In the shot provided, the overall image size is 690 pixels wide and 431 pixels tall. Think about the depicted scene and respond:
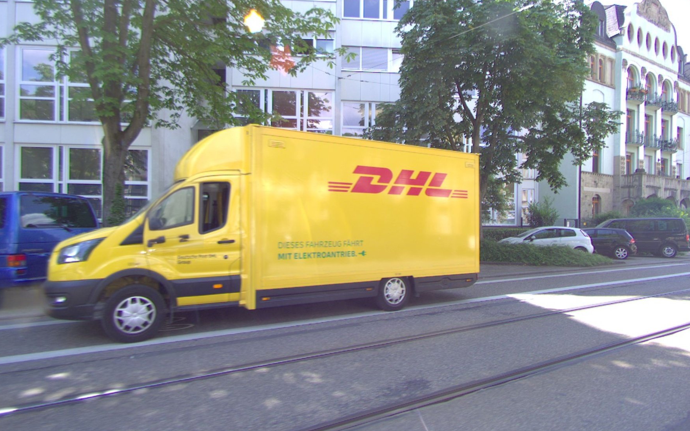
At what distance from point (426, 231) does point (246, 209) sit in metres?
3.26

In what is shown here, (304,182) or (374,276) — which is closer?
(304,182)

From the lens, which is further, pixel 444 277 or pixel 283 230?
pixel 444 277

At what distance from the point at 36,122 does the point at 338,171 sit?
50.3ft

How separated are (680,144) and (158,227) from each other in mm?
49823

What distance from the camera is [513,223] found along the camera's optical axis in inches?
1031

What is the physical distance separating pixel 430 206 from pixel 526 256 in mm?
9627

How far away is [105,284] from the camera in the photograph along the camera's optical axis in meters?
4.78

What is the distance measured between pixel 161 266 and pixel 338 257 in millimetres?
2529

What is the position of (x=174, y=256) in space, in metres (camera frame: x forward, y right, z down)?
(5.01, -2.20, 0.52)

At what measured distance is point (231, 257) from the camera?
211 inches

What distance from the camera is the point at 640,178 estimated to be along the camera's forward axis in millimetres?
30365

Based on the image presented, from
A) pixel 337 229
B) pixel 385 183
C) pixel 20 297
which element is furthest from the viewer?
pixel 20 297

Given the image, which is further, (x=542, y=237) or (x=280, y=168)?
(x=542, y=237)

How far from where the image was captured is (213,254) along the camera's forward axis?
5229 millimetres

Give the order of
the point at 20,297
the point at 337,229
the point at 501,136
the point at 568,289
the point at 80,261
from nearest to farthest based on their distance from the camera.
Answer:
the point at 80,261 → the point at 337,229 → the point at 20,297 → the point at 568,289 → the point at 501,136

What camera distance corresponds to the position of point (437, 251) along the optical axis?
23.3 ft

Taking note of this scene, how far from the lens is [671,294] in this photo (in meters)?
8.01

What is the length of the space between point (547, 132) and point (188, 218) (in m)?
15.4

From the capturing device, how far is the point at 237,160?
555cm

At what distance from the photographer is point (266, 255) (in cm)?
555

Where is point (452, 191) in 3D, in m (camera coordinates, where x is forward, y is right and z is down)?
(7.28, 2.03, -0.43)

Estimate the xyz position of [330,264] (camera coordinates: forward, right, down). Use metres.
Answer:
(6.02, -0.22, 0.73)
